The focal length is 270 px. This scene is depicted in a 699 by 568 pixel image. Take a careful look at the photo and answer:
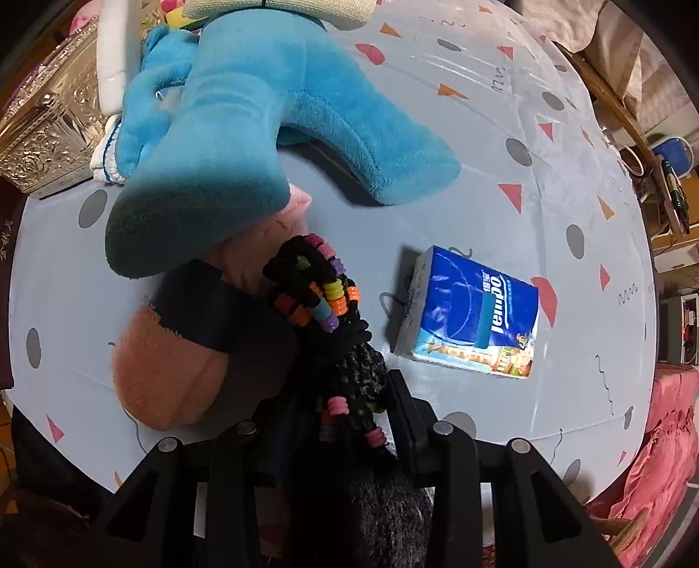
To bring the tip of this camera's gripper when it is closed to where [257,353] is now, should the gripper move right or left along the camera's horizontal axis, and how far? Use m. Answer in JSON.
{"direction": "left", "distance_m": 0.043}

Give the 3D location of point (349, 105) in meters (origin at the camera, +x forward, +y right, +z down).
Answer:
(0.093, 0.003, -0.087)

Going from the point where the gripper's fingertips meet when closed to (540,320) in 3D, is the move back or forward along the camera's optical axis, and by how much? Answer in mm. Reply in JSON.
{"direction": "forward", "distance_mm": 21}

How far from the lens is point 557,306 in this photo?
0.506 feet

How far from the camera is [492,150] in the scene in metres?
0.16

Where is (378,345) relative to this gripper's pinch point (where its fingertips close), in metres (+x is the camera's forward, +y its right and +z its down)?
(0.005, 0.017, -0.016)

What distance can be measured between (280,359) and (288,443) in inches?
2.19

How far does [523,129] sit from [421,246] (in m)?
0.19

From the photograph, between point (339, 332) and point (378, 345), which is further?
point (378, 345)

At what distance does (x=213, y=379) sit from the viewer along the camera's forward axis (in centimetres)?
9.9

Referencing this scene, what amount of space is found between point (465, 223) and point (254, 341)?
140mm

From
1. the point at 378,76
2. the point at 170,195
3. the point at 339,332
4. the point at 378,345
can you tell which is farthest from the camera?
the point at 378,76

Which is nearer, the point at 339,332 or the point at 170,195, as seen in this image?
the point at 170,195

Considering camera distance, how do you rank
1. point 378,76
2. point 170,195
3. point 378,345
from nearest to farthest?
point 170,195 → point 378,345 → point 378,76

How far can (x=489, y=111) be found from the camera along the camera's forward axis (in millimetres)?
170

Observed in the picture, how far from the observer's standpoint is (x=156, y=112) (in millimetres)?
71

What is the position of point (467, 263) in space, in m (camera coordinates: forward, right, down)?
(0.119, 0.060, -0.020)

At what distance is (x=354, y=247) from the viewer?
13.9 cm

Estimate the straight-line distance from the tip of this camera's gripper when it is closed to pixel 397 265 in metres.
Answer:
0.07

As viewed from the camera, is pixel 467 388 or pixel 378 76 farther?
pixel 378 76

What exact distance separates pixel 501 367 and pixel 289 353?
0.347 feet

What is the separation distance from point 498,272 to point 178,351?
15.2 cm

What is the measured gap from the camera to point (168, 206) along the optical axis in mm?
63

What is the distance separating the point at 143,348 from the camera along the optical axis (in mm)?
86

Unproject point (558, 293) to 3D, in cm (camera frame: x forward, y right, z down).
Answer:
(15.6, 16.3, -0.9)

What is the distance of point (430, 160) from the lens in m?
0.11

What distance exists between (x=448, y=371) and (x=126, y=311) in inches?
7.33
